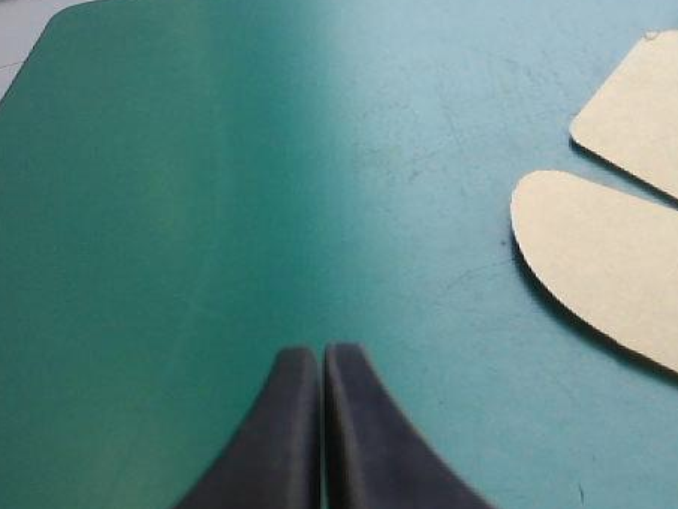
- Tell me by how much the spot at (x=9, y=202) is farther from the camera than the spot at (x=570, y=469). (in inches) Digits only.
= 7.6
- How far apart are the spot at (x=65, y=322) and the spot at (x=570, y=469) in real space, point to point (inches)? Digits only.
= 10.2
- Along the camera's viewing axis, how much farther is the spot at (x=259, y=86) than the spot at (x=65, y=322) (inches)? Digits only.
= 6.5
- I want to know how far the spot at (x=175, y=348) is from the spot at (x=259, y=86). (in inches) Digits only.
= 10.2
